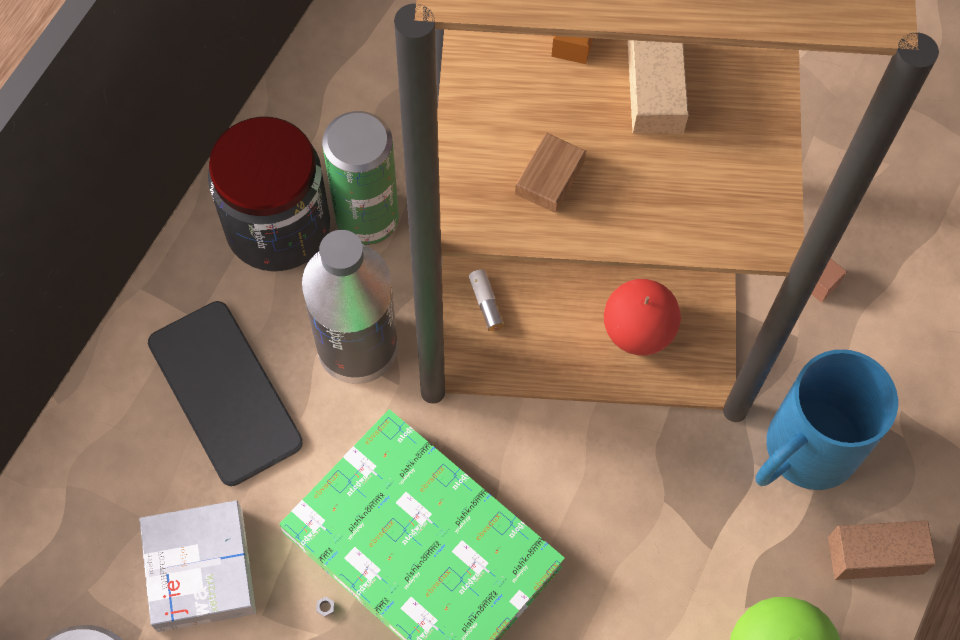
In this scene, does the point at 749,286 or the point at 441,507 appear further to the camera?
the point at 749,286

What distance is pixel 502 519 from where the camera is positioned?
1.13 metres

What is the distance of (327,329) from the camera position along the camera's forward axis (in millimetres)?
1105

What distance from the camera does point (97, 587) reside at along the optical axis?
1.14 m

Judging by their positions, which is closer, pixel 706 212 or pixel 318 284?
pixel 706 212

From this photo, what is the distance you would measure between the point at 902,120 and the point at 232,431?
0.61 meters

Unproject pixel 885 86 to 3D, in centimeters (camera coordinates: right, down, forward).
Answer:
(20.0, -11.5, 74.1)

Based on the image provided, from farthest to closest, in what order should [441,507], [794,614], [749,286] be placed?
1. [749,286]
2. [441,507]
3. [794,614]

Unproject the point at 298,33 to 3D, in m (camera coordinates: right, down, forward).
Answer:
(-0.160, -0.253, 1.329)

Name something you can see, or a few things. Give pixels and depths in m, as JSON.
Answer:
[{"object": "jar", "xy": [269, 193], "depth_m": 1.141}, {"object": "box", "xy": [197, 566], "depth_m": 1.115}]

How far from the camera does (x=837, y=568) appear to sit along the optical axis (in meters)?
1.14

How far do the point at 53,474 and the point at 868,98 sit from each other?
2.468ft

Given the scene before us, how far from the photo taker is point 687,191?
976mm

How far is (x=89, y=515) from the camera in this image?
115.8 cm

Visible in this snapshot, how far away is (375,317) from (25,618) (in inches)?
13.72

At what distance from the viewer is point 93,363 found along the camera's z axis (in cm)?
120.6

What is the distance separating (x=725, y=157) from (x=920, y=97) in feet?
1.32

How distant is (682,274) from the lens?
1236 mm
